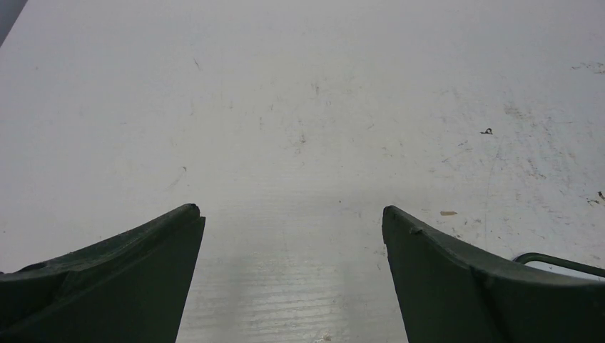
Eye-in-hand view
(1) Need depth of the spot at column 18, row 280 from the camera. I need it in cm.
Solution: I'd say 5.5 cm.
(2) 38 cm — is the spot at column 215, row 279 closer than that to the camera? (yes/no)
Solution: Yes
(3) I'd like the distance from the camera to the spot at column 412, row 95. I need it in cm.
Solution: The camera is 28.5 cm from the spot at column 412, row 95.
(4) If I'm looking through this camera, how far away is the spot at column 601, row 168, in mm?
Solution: The spot at column 601, row 168 sits about 250 mm away.
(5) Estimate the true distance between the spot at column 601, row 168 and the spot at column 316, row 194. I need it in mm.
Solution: Estimated: 236 mm.
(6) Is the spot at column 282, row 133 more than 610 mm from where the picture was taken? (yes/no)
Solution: No
